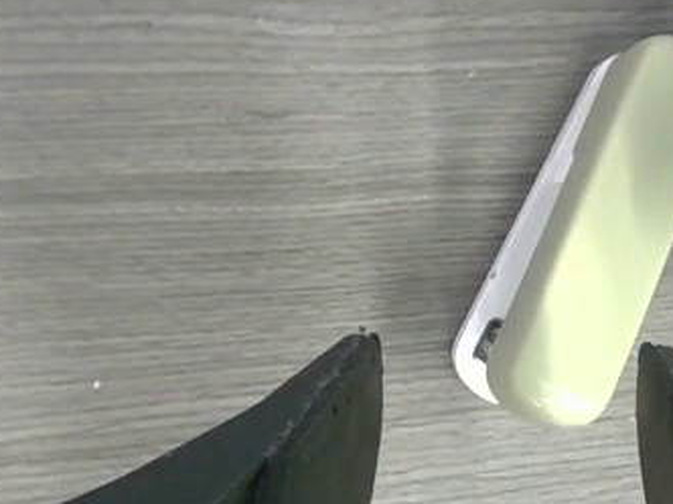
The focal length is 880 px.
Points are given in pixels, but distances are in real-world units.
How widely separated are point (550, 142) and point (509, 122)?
0.013 metres

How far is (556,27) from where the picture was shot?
244mm

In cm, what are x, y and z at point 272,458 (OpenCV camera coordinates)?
(-0.6, 2.1, 9.4)

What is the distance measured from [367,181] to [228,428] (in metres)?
0.143

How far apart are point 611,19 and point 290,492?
0.198m

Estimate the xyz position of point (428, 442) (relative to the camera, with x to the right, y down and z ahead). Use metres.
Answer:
(0.027, 0.054, 0.247)

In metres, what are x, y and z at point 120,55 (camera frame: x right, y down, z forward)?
(-0.052, -0.050, 0.236)

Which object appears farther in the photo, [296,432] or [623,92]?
[623,92]

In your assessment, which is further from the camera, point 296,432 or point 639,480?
point 639,480

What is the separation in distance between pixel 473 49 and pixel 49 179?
0.115 m

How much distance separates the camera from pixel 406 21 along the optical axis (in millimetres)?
241

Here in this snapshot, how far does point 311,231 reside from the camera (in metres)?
0.242

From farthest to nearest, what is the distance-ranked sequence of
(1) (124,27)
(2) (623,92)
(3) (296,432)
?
(1) (124,27) → (2) (623,92) → (3) (296,432)

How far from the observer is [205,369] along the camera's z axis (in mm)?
242

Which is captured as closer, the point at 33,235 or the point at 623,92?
the point at 623,92

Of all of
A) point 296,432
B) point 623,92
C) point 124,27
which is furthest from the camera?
point 124,27

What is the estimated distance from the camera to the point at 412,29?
241 mm

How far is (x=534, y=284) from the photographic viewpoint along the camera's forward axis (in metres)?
0.199

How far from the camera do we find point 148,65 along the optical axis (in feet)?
0.777

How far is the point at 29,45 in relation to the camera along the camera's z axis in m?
0.234

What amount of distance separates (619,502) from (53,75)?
0.640ft

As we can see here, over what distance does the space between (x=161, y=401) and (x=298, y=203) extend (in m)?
0.063

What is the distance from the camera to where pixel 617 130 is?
203mm
